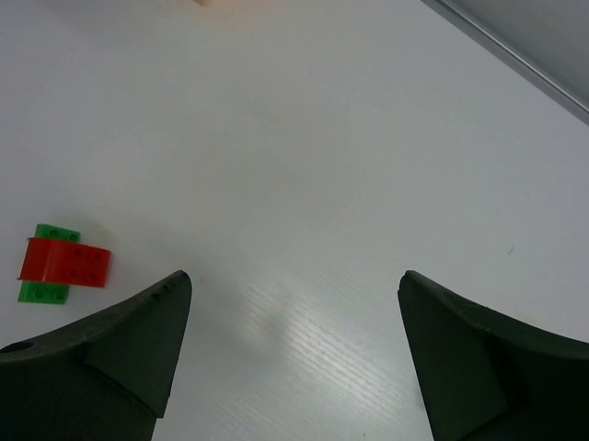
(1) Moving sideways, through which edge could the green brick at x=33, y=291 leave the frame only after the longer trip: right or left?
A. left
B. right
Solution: B
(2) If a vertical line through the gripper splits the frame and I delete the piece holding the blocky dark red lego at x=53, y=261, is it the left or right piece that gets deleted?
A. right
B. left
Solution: B
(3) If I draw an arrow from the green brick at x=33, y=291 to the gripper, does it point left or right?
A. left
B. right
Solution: B
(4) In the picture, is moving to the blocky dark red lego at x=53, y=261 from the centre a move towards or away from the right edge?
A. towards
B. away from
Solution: B
